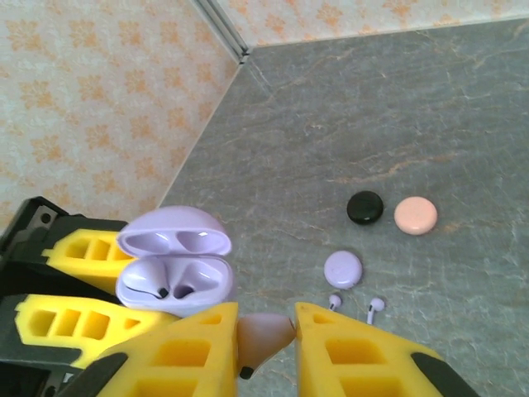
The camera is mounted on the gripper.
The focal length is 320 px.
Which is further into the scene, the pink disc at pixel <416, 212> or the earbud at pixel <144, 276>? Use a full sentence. Seen from the camera, of the pink disc at pixel <416, 212> and the earbud at pixel <144, 276> the further one is the pink disc.
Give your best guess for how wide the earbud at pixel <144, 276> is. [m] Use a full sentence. The earbud at pixel <144, 276> measures 0.018 m across.
